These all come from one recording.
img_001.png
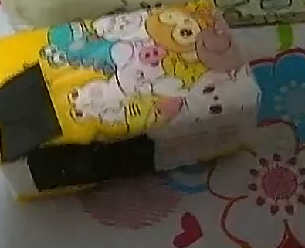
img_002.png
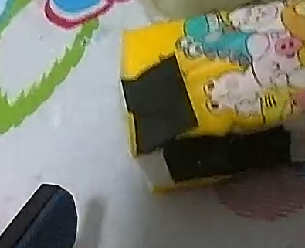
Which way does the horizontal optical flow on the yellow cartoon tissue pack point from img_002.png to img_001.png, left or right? Left.
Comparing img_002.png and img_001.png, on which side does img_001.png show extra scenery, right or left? Right.
